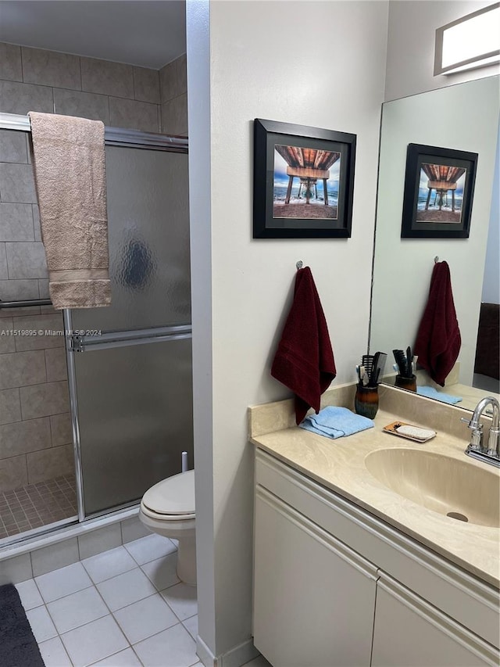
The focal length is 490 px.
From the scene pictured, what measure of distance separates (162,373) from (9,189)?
4.44ft

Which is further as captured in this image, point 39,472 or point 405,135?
point 39,472

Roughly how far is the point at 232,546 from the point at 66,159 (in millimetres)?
1640

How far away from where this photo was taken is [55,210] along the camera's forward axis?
2012 millimetres

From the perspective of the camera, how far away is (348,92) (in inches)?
67.5

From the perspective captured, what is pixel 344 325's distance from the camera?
1895 millimetres

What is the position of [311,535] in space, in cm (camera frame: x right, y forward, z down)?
(18, 146, 60)

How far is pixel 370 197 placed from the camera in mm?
1860

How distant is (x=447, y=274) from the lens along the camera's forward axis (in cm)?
171

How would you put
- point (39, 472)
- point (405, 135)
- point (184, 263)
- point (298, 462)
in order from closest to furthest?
1. point (298, 462)
2. point (405, 135)
3. point (184, 263)
4. point (39, 472)

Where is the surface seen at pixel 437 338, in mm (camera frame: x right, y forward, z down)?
(677, 1771, 20)

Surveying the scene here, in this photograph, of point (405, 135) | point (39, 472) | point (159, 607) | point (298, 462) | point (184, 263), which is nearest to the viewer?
point (298, 462)

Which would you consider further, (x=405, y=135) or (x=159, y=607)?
(x=159, y=607)

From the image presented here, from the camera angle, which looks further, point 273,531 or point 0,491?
point 0,491

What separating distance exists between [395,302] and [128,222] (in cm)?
127

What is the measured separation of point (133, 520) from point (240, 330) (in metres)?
1.44

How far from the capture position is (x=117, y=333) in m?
2.37

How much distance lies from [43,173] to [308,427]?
1.44m

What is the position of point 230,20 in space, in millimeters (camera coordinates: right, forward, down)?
(-55, 1419, -902)

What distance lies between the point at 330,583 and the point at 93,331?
1497 mm

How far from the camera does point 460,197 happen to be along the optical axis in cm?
163

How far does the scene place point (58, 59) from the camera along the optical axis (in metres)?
2.76

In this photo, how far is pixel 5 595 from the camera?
84.6 inches
